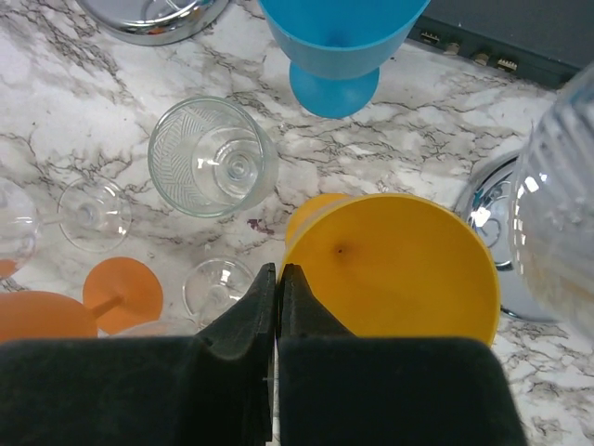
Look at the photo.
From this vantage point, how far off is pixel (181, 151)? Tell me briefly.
22.7 centimeters or so.
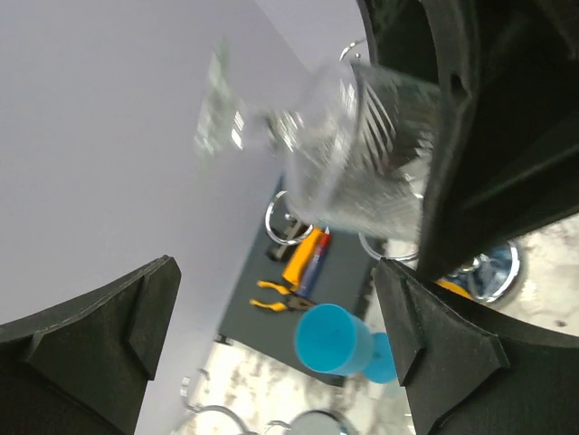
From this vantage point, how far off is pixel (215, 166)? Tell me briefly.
73.7 centimeters or so.
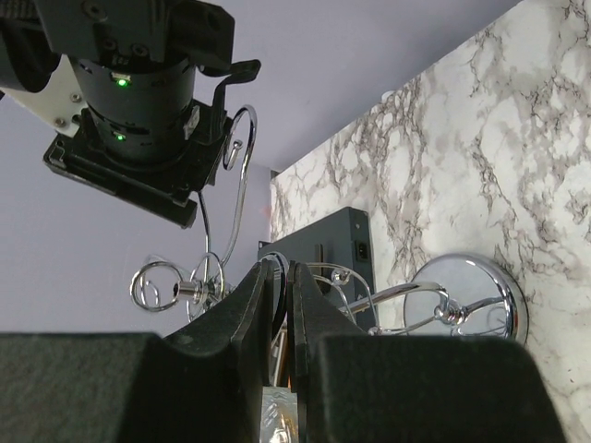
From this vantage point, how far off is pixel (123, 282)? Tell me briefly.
64.4 centimeters or so.
